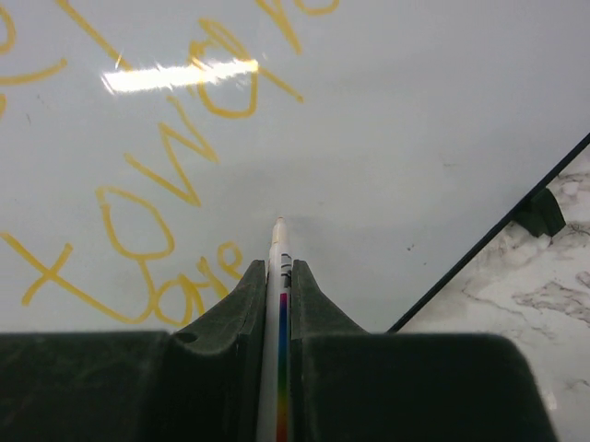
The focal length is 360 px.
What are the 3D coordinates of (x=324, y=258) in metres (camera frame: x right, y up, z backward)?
(0.016, -0.020, -0.210)

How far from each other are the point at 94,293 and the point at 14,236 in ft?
0.15

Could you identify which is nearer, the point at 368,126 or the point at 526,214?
the point at 368,126

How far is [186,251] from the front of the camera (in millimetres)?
193

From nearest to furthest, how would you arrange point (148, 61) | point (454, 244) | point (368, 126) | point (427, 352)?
1. point (427, 352)
2. point (148, 61)
3. point (368, 126)
4. point (454, 244)

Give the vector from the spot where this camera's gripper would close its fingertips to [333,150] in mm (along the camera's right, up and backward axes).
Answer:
(25, 59, -48)

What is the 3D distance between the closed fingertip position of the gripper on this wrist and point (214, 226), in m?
0.06

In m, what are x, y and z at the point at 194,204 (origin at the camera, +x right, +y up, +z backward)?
(-0.054, 0.009, -0.189)

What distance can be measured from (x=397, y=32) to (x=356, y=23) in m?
0.02

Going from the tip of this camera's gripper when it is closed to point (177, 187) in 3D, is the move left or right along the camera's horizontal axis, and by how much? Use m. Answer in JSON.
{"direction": "left", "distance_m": 0.055}

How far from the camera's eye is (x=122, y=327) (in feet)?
0.64

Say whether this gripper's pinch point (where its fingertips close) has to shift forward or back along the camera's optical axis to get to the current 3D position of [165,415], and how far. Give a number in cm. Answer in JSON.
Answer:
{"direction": "back", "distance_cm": 10.6}

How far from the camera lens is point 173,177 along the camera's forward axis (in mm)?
184

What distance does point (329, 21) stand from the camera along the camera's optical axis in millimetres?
181

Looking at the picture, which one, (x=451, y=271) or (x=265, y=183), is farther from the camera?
(x=451, y=271)

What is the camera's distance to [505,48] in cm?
20.3

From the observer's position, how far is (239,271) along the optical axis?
0.661 feet

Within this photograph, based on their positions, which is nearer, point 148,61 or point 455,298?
point 148,61

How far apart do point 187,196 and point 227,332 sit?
0.398ft

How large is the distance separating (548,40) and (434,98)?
0.08m

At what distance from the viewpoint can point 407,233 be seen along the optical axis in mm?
217

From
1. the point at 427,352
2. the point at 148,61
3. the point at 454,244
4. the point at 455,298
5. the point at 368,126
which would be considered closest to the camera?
the point at 427,352

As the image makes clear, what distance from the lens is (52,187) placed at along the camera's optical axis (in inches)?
6.84

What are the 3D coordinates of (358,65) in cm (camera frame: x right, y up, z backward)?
(3.2, 8.3, -18.9)

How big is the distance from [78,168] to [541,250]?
28.3cm

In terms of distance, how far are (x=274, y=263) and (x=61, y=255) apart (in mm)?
115

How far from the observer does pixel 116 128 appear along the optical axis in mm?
174
